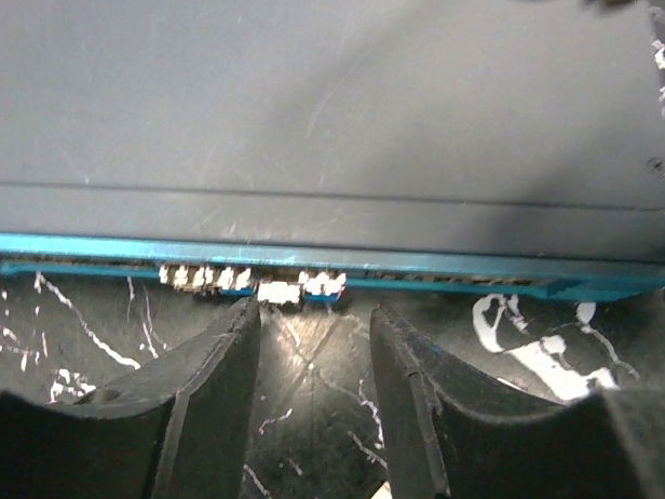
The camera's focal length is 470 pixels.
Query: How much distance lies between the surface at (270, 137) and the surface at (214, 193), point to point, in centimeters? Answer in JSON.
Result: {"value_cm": 2.5}
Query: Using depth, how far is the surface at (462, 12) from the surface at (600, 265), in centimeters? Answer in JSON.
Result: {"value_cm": 9.4}
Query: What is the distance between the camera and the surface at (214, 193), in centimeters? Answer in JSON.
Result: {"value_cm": 14.0}
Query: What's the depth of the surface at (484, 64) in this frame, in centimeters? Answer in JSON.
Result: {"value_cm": 15.3}
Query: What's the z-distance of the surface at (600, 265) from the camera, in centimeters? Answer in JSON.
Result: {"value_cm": 13.5}
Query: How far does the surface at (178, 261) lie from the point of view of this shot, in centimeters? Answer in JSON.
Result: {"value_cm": 13.8}
